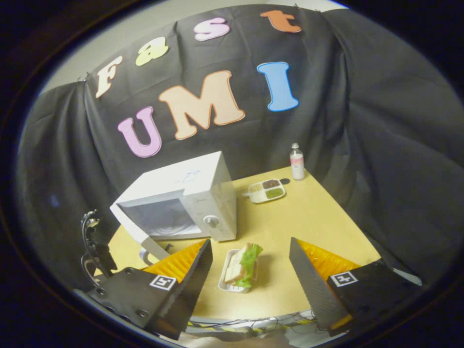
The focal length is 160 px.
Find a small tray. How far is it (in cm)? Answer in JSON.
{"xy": [266, 187], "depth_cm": 72.6}
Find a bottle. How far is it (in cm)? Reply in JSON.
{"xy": [297, 157], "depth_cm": 66.9}
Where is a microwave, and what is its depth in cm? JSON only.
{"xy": [193, 203], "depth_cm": 40.0}
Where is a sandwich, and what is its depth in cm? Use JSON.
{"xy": [240, 268], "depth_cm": 27.1}
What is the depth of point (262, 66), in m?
0.562
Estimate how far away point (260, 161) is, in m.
0.843
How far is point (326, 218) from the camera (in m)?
0.475
